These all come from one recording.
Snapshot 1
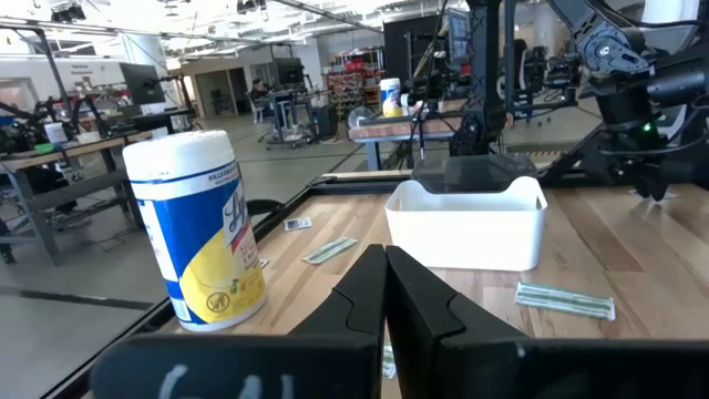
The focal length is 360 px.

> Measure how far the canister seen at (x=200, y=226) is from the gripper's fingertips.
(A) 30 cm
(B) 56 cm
(A) 30 cm
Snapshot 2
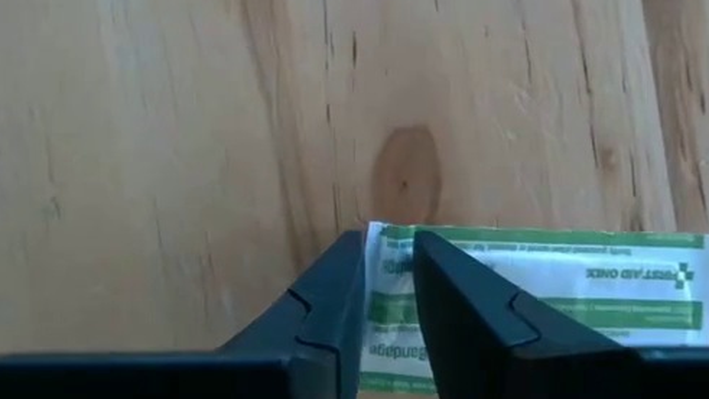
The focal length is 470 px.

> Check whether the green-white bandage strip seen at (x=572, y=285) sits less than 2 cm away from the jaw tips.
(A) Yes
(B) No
(B) No
